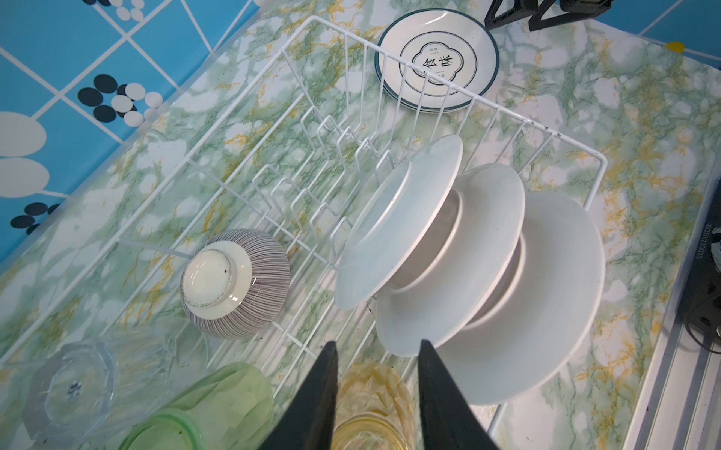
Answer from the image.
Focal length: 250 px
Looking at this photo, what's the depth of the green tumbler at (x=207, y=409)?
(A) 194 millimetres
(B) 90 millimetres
A
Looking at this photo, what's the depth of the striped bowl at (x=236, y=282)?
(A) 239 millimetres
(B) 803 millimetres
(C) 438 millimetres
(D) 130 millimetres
A
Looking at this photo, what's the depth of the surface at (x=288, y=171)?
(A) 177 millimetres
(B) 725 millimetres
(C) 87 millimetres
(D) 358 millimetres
D
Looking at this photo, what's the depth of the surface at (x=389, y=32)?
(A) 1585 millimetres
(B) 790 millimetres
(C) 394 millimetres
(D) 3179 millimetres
C
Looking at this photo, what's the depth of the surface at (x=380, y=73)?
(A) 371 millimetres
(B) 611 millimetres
A
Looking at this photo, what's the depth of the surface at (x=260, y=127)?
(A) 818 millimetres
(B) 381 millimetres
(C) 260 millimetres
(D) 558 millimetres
B
